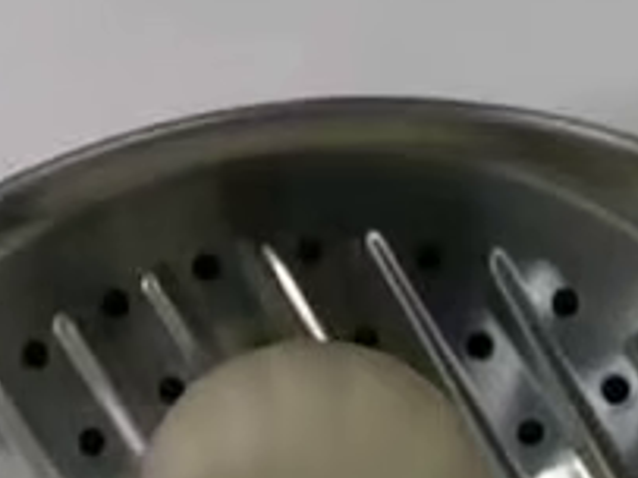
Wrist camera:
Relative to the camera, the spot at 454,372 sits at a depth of 0.25m.
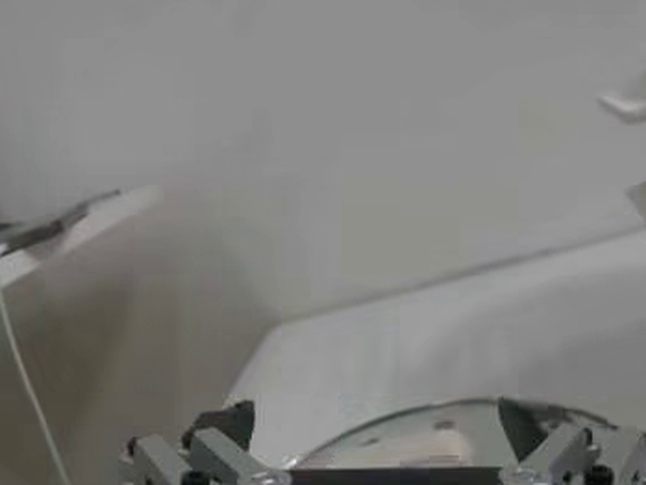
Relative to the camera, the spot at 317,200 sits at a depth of 0.70m.
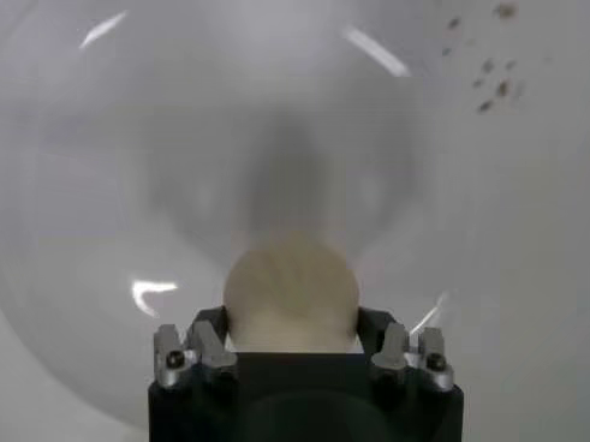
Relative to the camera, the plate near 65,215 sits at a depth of 0.25m.
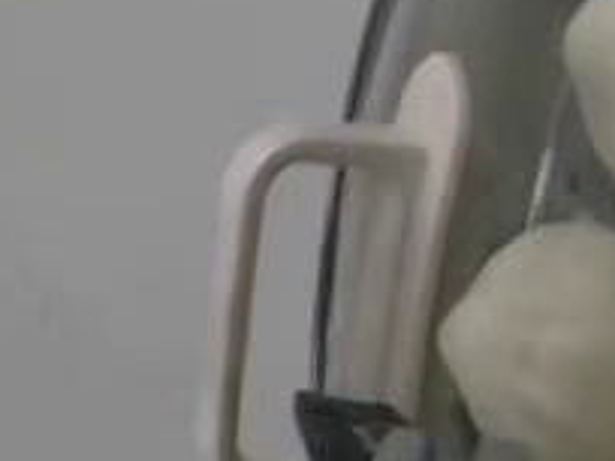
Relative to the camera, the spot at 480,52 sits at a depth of 0.34m.
